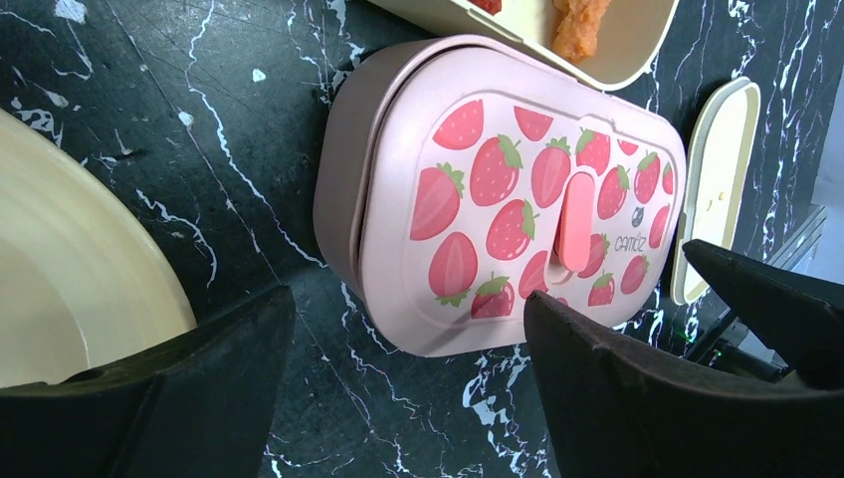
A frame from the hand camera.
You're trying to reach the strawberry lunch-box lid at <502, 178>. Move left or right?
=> right
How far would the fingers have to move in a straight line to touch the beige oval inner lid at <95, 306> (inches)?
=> around 3.8 in
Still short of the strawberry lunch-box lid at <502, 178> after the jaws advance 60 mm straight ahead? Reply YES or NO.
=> NO
